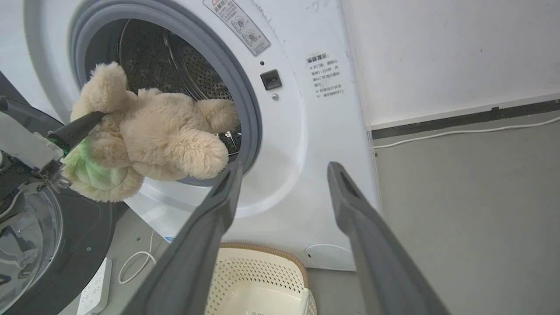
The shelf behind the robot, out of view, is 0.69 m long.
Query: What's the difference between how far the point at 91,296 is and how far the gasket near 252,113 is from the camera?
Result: 15.3 in.
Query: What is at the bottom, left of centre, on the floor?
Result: It is a cream-coloured plastic basket with small holes.
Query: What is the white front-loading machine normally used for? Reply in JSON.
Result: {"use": "washing clothes"}
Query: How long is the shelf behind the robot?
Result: The shelf behind the robot is 0.69 m long.
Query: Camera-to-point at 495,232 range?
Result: 17.8 in.
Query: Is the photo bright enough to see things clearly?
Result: Yes, the scene is lit well enough to see things clearly.
